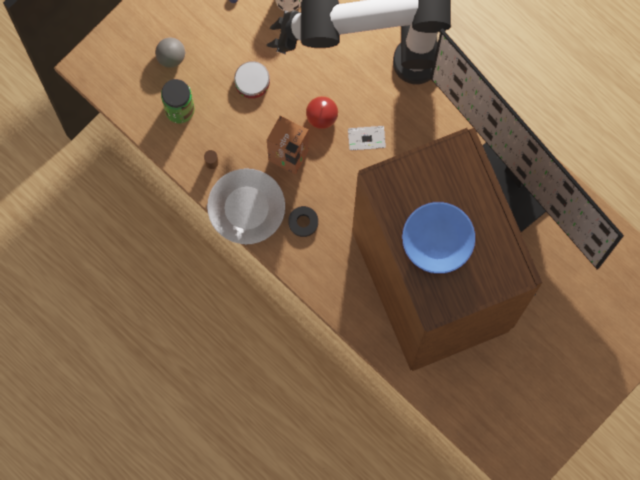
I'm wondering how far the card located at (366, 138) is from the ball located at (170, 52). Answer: 51 centimeters
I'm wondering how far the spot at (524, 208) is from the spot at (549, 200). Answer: 20 centimeters
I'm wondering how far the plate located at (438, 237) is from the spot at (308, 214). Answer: 66 centimeters
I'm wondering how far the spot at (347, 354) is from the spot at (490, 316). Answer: 135 centimeters
